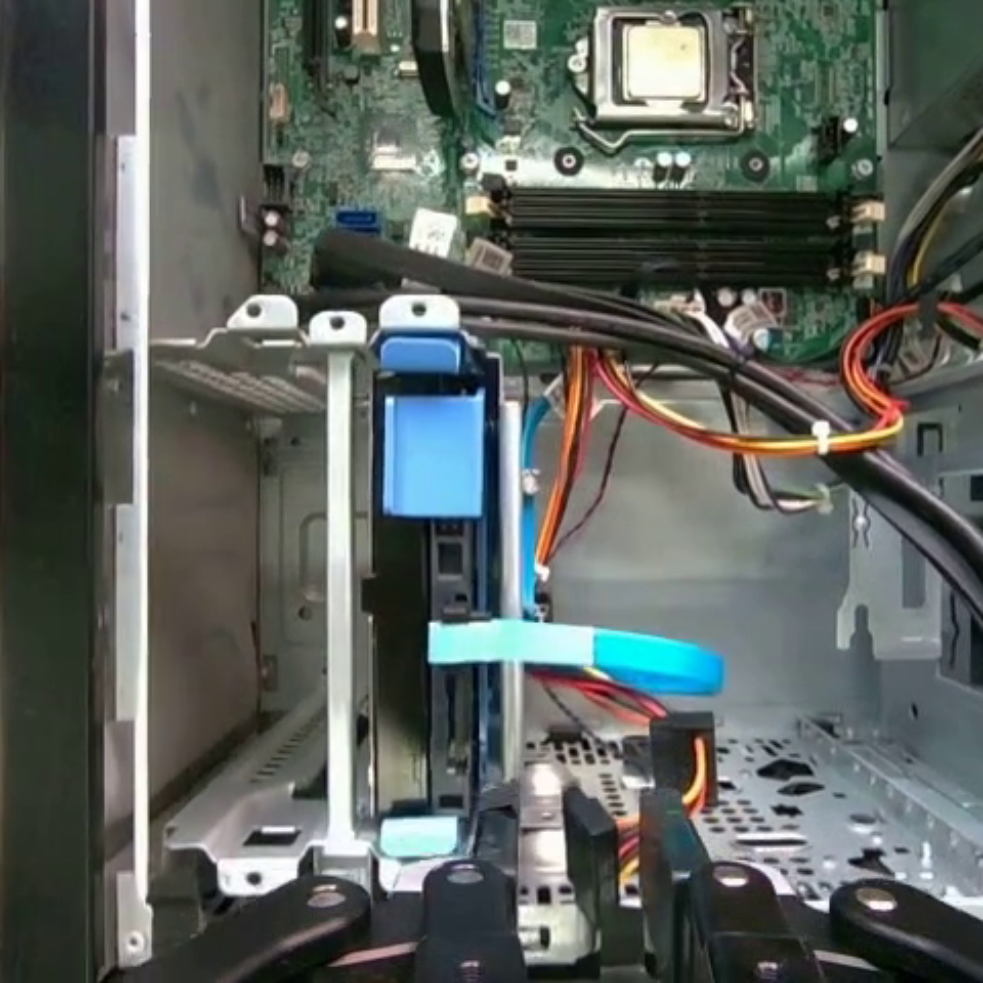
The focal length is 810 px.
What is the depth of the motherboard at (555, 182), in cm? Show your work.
Real size ≈ 24.2 cm
Opposite edges: (265, 182), (877, 182)
Size in the image = 877 - 265 = 612 px
Depth = focal length × real size / size in the image = 810 × 24.2 / 612 = 32.0 cm
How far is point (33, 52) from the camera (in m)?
0.16
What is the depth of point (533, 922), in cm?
16.6
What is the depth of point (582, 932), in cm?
16.4
